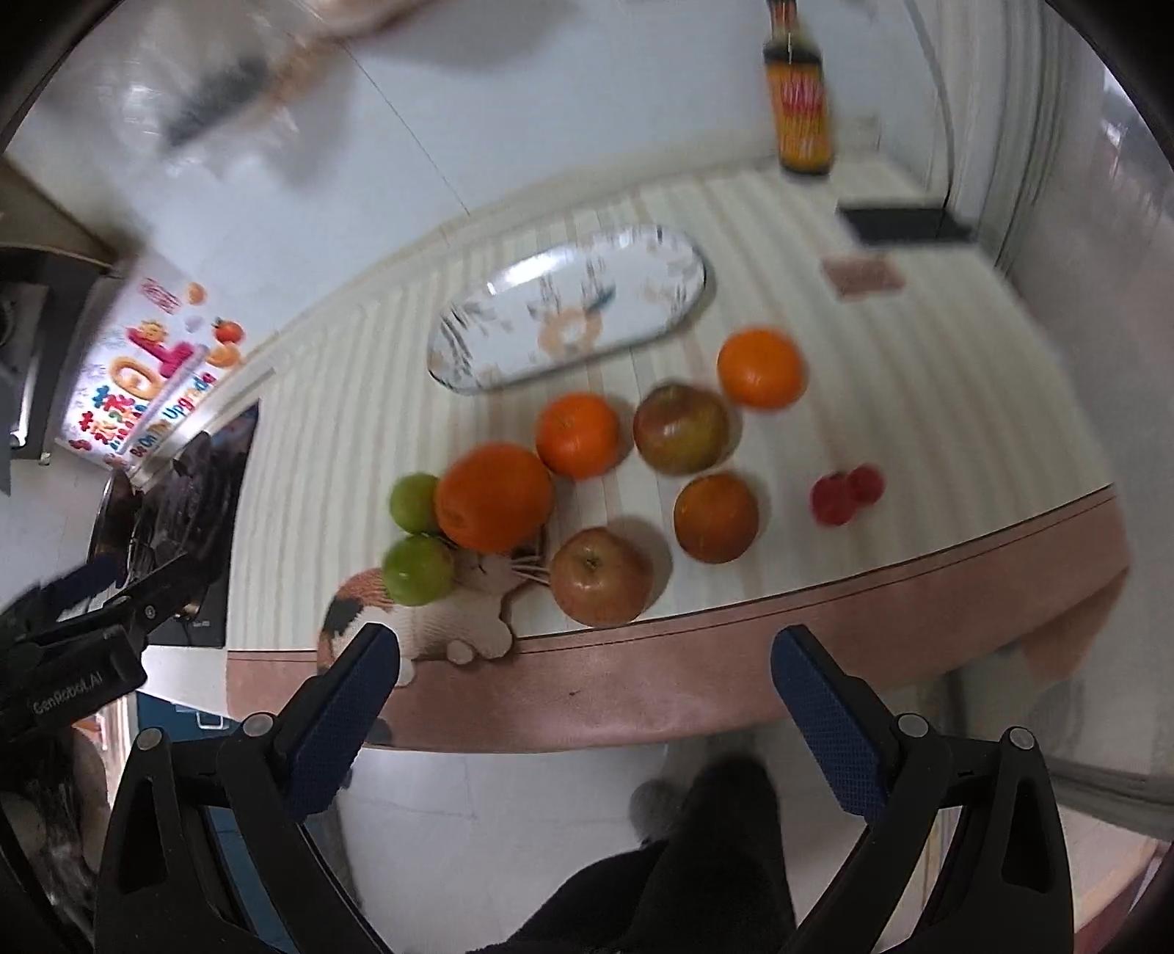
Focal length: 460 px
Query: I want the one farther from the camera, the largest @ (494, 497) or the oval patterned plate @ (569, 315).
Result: oval patterned plate
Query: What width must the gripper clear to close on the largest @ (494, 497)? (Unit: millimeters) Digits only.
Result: 84
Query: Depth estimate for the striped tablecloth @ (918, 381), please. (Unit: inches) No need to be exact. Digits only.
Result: 11
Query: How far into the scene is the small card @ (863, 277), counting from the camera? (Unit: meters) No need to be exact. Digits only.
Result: 0.33
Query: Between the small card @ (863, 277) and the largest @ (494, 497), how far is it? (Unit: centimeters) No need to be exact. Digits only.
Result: 39
